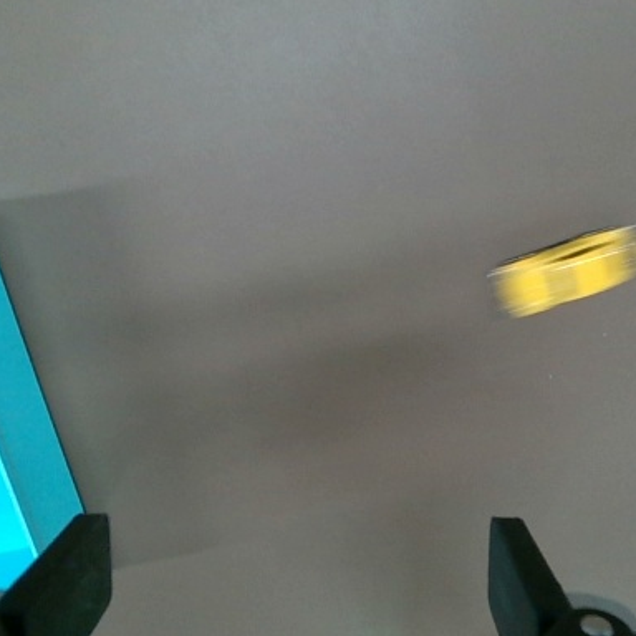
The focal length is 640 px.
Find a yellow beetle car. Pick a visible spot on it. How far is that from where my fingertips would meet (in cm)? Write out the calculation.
Where the fingertips would meet: pixel (302, 528), depth: about 16.4 cm
Yellow beetle car: pixel (587, 265), depth: about 53.6 cm
Ahead = object depth - fingertip depth = 53.6 - 16.4 = 37.2 cm
Right of the fingertips: about 21.5 cm
Down from the fingertips: about -7.9 cm
Total distance = sqrt(ahead^2 + right^2 + down^2) = sqrt(37.2^2 + 21.5^2 + (-7.9)^2) = 43.7 cm
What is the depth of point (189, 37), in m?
0.480
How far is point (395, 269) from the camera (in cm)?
52.9
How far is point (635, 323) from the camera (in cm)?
55.0
